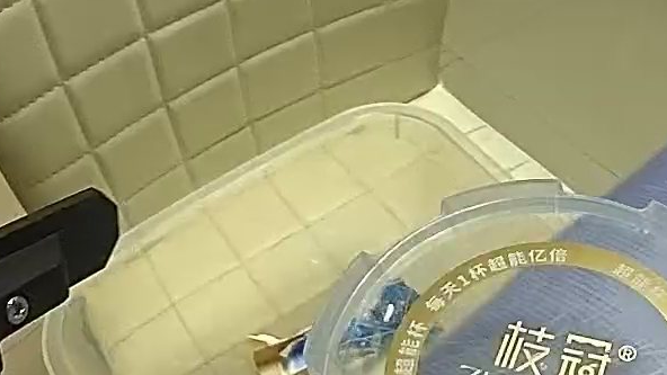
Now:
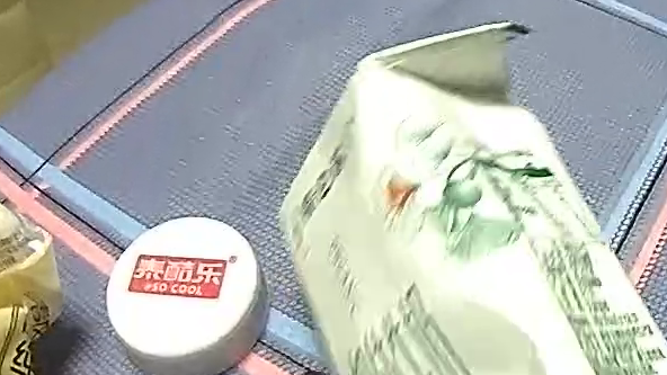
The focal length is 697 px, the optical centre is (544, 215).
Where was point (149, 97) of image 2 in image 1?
out of view
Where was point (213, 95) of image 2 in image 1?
out of view
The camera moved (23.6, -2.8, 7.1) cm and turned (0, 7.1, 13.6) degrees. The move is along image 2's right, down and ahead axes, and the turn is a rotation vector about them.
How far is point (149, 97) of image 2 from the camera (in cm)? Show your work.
Match in image 1: out of view, so can't triangulate
Estimated depth ≈ 19.2 cm
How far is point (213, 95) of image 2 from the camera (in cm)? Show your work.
Match in image 1: out of view, so can't triangulate
Estimated depth ≈ 19.5 cm
